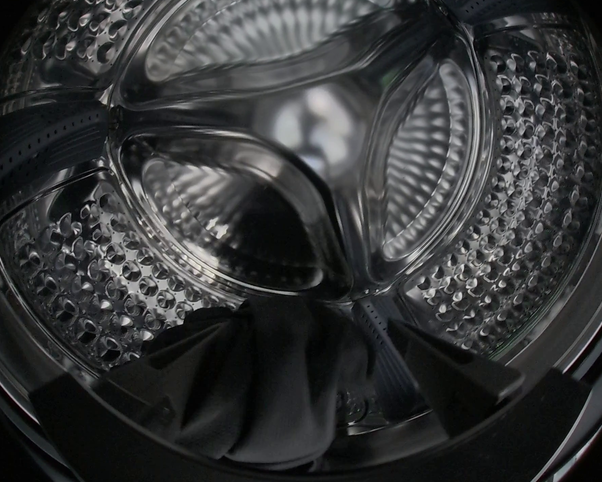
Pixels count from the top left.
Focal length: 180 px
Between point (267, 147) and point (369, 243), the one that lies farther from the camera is point (369, 243).
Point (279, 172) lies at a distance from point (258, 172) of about 2.2 cm.
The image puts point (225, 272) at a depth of 24.7 cm.
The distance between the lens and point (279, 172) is 15.9 cm.
